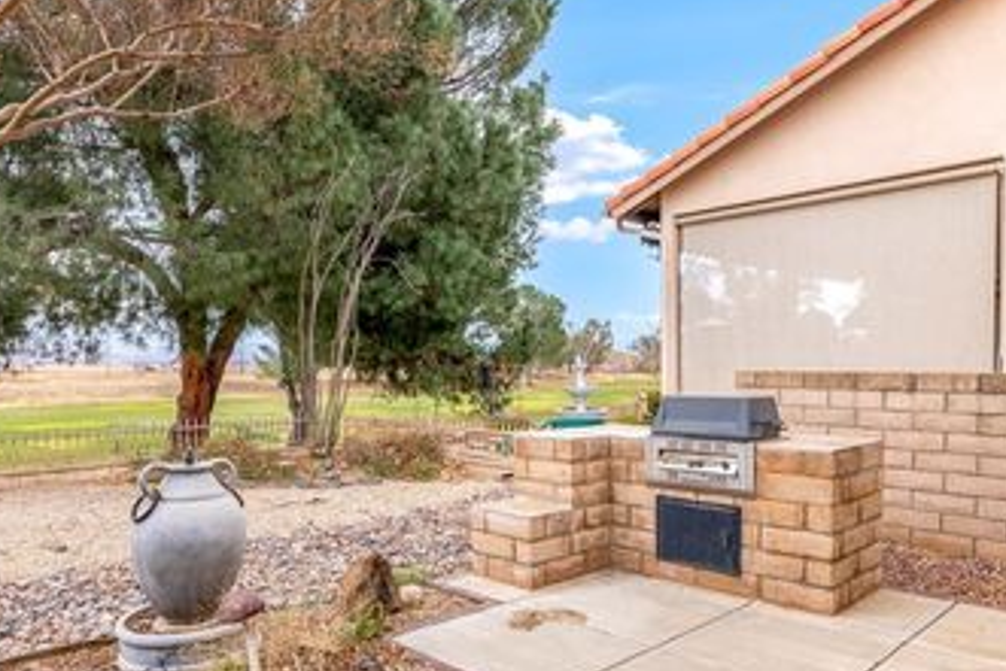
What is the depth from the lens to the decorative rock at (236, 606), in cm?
320.9
